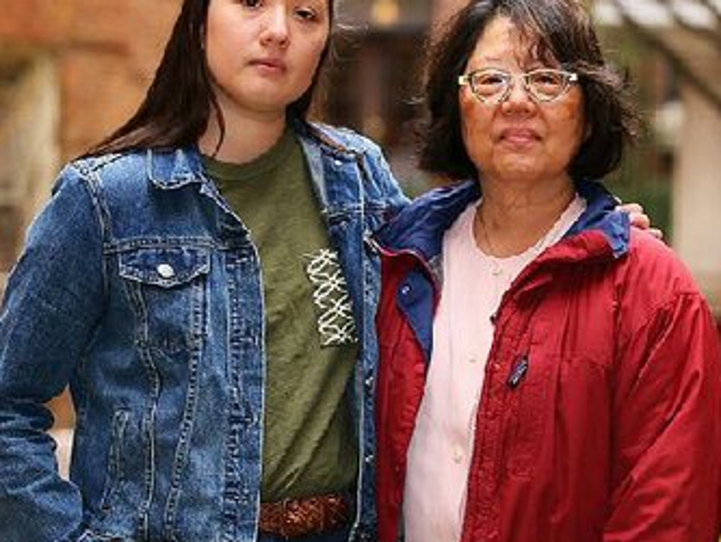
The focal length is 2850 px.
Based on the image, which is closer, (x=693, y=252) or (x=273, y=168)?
(x=273, y=168)

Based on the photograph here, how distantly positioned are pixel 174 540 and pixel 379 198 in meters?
0.77

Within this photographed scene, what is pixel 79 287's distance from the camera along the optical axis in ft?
15.3

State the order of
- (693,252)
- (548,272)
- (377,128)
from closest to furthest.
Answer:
(548,272)
(693,252)
(377,128)

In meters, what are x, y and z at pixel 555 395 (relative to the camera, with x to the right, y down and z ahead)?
(0.31, 0.20, 4.53)

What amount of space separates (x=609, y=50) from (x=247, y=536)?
3.84 feet

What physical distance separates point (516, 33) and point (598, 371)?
23.8 inches

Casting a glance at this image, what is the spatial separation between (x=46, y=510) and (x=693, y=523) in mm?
1023

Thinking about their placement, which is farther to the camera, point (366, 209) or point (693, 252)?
point (693, 252)

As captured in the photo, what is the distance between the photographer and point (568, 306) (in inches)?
180

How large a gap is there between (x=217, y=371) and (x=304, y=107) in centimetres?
60

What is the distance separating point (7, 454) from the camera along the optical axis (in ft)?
15.1

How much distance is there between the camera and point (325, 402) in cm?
473

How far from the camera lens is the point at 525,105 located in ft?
15.4

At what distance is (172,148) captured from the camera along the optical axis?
15.6 ft

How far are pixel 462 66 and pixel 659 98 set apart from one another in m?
35.9

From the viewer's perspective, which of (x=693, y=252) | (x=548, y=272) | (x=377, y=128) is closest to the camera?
(x=548, y=272)

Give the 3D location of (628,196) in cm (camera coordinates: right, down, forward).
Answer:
(291, -81, 3083)

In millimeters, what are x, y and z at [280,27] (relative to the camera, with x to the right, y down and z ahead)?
(-132, -401, 4708)

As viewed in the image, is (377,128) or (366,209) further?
(377,128)

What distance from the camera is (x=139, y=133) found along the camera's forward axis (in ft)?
15.7

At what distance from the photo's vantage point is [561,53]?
15.5 feet

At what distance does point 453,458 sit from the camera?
4648 millimetres
